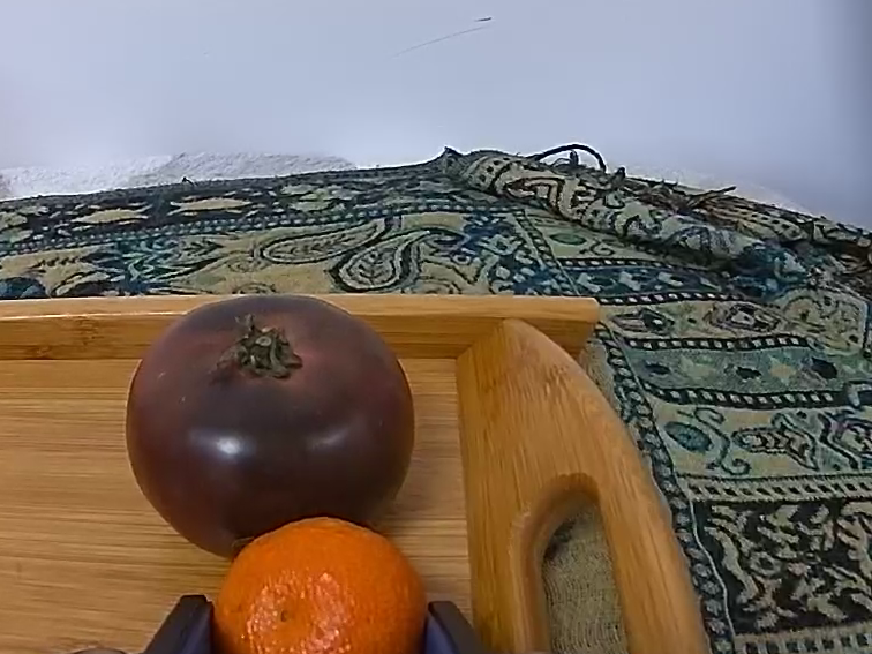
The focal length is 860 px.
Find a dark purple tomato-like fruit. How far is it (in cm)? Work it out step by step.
Pixel: (267, 406)
Opposite edges: (128, 449), (408, 384)
Size in the image = √((408 - 128)² + (449 - 384)²) = 287 px
Actual size ≈ 6.3 cm
Distance from the camera = focal length · actual size / size in the image = 860 · 6.3 / 287 = 18.9 cm
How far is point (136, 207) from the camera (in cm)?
40.5
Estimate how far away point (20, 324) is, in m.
0.260
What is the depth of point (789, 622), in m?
0.178
